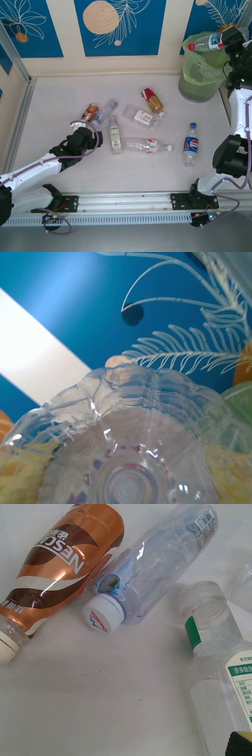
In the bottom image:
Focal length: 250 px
Query: need the TCP aimed at the brown bottle at column 65, row 566, camera frame up or down?
Result: Up.
Query: On which side, left or right, of the fingers is the brown bottle at column 65, row 566?
Result: Left.
Query: To grab the green-labelled bottle at column 249, row 691, do I steer left or right?
Result: Right.
